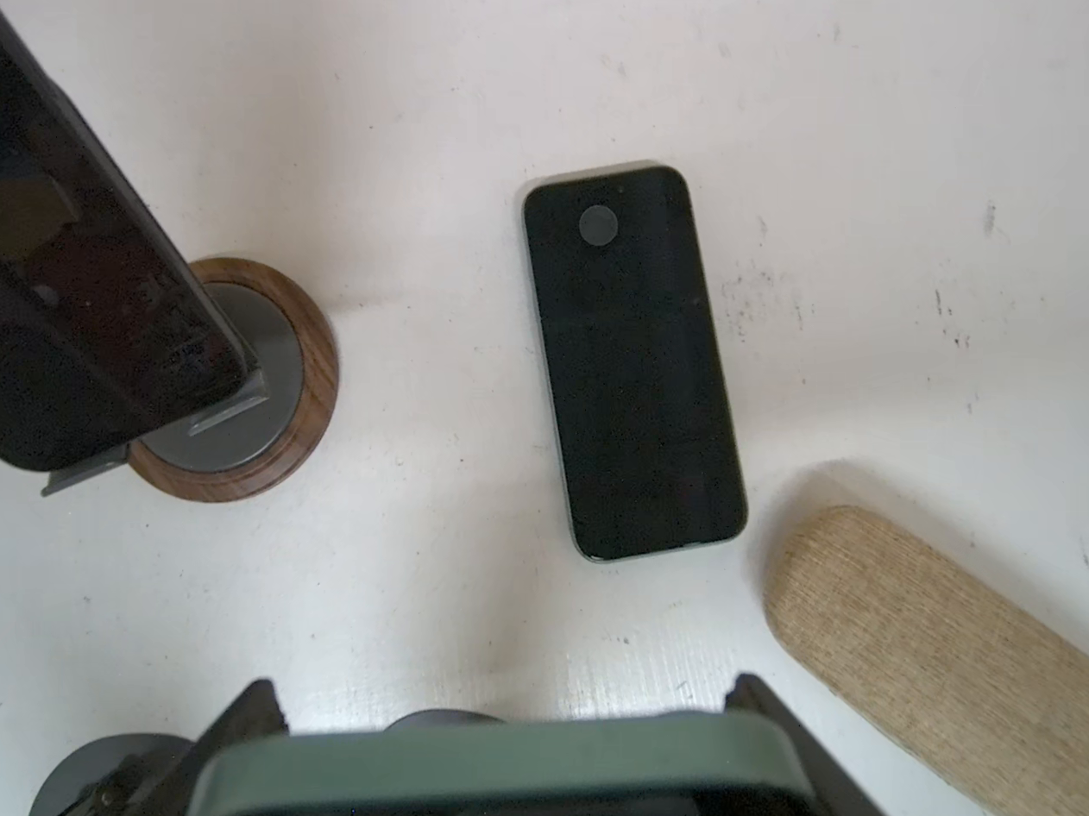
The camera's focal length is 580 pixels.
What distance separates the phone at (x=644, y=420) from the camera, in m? Approximately 0.232 m
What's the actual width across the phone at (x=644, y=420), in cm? Approximately 6.9 cm
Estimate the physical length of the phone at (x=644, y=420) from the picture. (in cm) Approximately 14.4 cm
